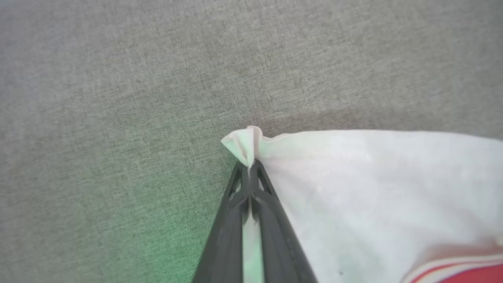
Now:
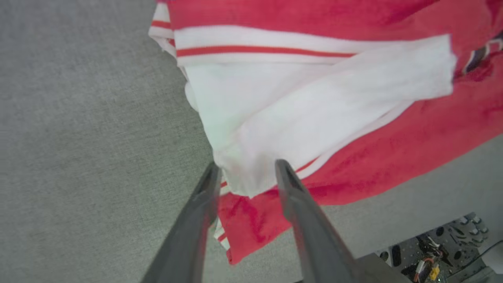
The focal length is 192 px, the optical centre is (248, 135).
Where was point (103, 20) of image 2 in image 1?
out of view
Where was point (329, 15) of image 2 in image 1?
out of view
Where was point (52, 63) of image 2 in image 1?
out of view
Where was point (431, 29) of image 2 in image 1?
out of view
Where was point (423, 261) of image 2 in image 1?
out of view
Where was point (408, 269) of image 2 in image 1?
out of view
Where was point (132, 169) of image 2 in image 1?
out of view
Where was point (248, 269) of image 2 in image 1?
out of view
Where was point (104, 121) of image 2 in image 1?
out of view
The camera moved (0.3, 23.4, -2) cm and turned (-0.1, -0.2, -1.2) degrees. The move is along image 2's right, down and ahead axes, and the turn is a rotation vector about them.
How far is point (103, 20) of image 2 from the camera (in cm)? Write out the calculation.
Match in image 1: out of view, so can't triangulate
Depth by eye ≈ 12.4 cm
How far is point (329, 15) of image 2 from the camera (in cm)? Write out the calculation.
Match in image 1: out of view, so can't triangulate
Depth by eye ≈ 13.2 cm
